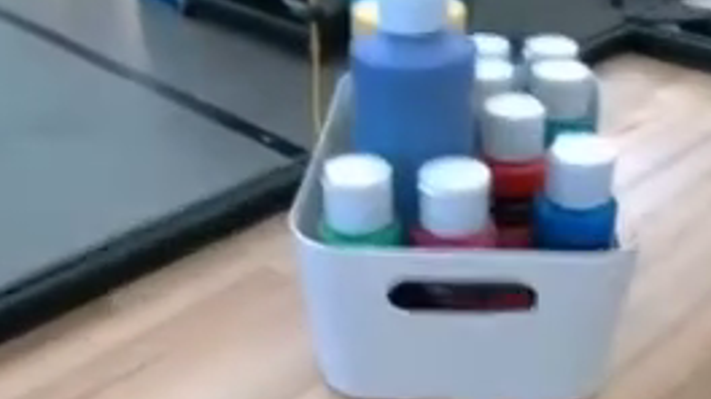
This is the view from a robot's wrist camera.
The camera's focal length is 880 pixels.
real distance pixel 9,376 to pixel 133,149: 231.1 cm
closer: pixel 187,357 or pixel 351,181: pixel 351,181
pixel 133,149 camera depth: 264.3 cm
